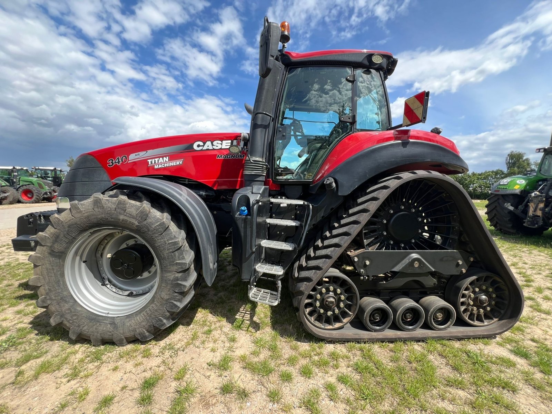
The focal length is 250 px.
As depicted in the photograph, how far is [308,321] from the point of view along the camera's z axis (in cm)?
233

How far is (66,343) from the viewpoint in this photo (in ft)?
7.52

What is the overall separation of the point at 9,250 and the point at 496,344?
8253 mm

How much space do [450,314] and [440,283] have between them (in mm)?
308

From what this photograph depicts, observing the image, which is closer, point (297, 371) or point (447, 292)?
point (297, 371)

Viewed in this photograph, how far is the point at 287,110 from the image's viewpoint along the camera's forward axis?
277 cm

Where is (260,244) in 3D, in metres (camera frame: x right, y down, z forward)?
(-0.15, 0.36, 2.44)

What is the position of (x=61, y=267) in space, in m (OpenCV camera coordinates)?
(-1.99, 0.56, 2.33)

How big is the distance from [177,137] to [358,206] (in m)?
2.26

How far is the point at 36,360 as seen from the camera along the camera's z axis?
2.09 metres

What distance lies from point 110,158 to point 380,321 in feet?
11.8

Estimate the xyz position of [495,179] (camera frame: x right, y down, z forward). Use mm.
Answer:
(25426, -3216, 28953)

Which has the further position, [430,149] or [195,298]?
[195,298]

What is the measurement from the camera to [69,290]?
234cm

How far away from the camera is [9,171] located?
18.0m

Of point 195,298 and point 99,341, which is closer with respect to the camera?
point 99,341

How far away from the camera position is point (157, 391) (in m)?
1.84

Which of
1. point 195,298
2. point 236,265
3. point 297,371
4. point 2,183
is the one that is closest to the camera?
point 297,371

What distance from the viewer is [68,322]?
227 cm

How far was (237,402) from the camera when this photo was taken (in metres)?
1.76

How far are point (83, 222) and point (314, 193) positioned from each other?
7.20 ft

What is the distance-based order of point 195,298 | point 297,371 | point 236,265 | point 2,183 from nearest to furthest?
1. point 297,371
2. point 236,265
3. point 195,298
4. point 2,183

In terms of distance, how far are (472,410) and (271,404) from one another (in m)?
1.40
